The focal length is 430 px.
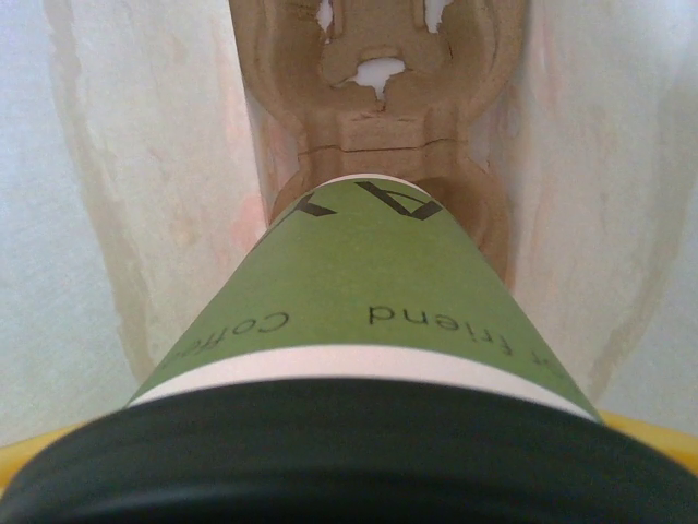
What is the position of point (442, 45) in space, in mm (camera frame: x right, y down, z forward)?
(46, -102, 200)

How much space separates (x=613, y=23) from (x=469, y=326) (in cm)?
19.8

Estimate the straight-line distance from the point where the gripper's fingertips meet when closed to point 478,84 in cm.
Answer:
16.6

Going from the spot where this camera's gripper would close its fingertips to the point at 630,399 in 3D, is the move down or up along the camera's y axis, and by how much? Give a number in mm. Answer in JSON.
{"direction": "down", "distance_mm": 56}

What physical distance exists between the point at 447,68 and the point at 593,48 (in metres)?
0.068

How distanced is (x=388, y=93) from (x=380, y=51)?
0.019m

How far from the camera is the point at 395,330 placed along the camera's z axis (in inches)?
2.51

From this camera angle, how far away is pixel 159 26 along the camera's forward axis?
208 mm

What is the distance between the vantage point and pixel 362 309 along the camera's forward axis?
0.224 feet

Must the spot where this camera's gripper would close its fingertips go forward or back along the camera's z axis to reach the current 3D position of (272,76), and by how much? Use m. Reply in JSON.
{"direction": "forward", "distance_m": 0.105}

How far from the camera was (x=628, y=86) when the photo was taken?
20.4 cm

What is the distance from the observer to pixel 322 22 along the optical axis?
0.662 feet

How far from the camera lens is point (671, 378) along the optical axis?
27.3 cm

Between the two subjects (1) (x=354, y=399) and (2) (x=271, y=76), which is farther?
(2) (x=271, y=76)

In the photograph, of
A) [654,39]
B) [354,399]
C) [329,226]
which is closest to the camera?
[354,399]

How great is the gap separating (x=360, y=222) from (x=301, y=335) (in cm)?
4.3

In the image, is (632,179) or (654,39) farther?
(632,179)

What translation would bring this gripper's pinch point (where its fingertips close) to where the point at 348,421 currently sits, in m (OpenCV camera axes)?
(-0.001, -0.017, -0.044)

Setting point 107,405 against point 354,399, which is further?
point 107,405

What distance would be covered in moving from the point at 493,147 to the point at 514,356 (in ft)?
0.591

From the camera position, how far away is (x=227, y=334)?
0.226ft

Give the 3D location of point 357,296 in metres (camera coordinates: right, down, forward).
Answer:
(0.002, 0.005, 0.072)

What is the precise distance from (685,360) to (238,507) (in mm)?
318

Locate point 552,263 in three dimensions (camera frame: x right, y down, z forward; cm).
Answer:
(12.0, 0.0, 24.6)

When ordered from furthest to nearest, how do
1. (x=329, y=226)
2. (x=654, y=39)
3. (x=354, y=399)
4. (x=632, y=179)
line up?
(x=632, y=179), (x=654, y=39), (x=329, y=226), (x=354, y=399)

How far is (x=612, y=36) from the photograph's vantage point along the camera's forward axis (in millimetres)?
194

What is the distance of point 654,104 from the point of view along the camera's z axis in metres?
0.206
